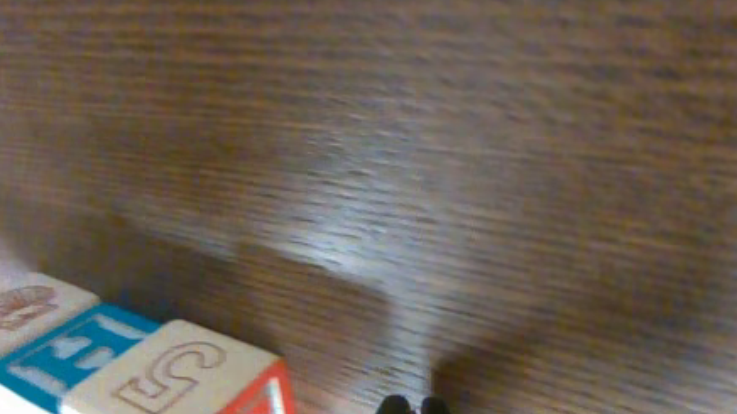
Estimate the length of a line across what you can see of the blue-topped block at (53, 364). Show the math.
Physical size ≈ 2.9 cm
Opposite edges: (18, 395), (119, 308)
Size in pixels = √((119 - 18)² + (395 - 308)²) = 133 px
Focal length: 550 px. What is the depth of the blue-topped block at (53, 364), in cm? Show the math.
Distance from the camera = focal length · physical size / size in pixels = 550 · 2.9 / 133 = 12.0 cm
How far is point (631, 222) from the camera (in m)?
0.068
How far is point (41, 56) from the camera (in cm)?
11.2
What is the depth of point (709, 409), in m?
0.073
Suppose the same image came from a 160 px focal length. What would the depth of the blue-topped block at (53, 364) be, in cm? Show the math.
Distance from the camera = focal length · physical size / size in pixels = 160 · 2.9 / 133 = 3.5 cm
